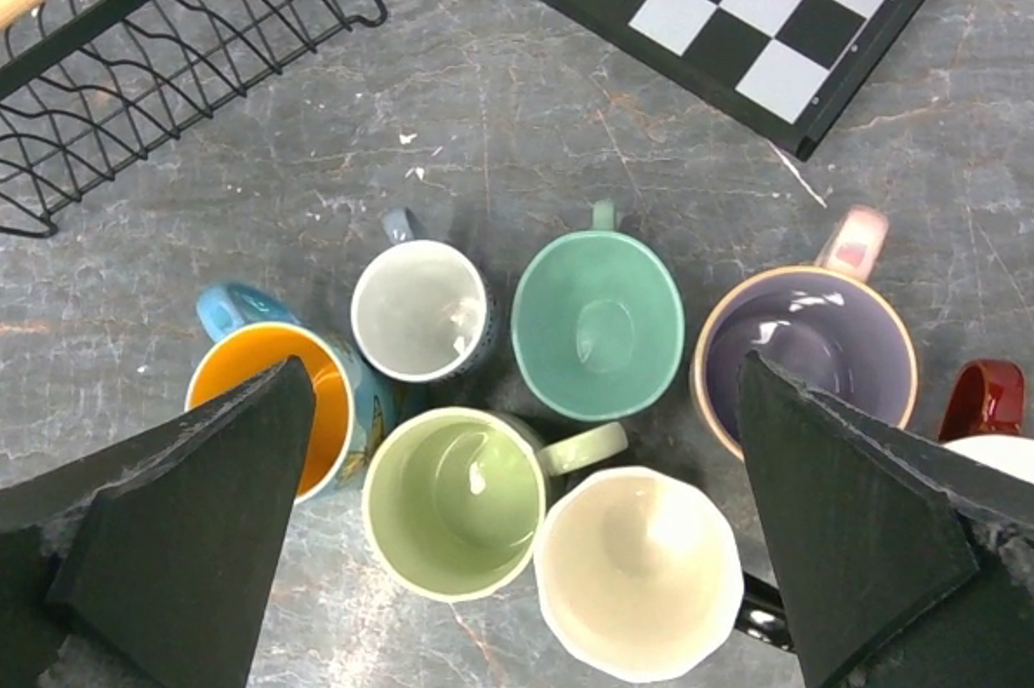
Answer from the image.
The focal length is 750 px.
(1) From the camera's perspective, is 'to the left of the green cup at (596, 301)' a wrong description of where the white cup at (423, 313) is?
Solution: no
(2) Hit the red cup at (986, 405) sideways toward the farthest side edge of the frame. Which way is that, right or left?
Solution: left
(3) Tap the red cup at (986, 405) on its side nearest the green cup at (596, 301). Does it scoot right or left as the camera sees it?
Solution: right
(4) To fill a windowsill from end to end, which would you need a greater number of, the green cup at (596, 301) or the red cup at (986, 405)?
Solution: the red cup
(5) Which one would be too big for the other's tight-fitting case, the white cup at (423, 313) or the red cup at (986, 405)?
Solution: the white cup
